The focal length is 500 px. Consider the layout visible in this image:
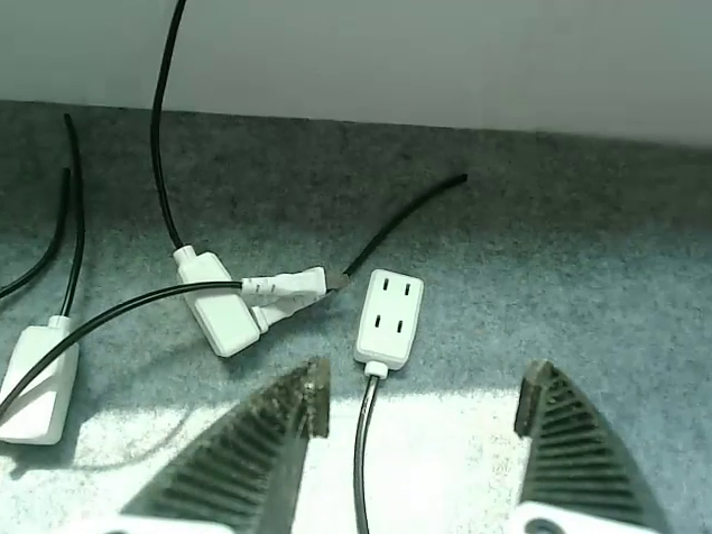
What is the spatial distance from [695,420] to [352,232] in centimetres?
24.9

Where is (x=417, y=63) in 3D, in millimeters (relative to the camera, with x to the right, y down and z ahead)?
(37, -123, 307)

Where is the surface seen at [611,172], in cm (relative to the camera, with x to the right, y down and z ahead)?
(20.0, -7.4, 39.3)

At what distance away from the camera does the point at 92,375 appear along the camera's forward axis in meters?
0.269

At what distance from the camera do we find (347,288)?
313 mm

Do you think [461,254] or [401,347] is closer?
[401,347]

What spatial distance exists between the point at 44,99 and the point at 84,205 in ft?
0.232

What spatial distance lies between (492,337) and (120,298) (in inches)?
8.71

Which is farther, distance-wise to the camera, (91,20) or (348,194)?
(348,194)

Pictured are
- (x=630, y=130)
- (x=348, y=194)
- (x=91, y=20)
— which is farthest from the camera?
(x=630, y=130)

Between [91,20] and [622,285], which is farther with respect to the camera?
[622,285]

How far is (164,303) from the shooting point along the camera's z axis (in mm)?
290

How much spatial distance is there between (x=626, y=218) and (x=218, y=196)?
0.968 ft

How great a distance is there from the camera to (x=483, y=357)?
30.9 cm

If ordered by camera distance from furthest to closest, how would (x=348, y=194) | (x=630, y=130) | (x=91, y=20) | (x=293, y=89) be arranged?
(x=630, y=130) > (x=348, y=194) > (x=293, y=89) > (x=91, y=20)

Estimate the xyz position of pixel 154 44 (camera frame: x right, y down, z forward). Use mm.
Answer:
(-109, -120, 278)

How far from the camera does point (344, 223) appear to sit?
0.332m

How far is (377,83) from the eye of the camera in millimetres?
319

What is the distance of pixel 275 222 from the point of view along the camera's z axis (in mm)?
324

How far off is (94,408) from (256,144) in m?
0.189

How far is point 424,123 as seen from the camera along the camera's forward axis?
363mm

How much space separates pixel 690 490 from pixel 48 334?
1.194ft

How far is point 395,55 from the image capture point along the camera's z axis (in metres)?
0.300
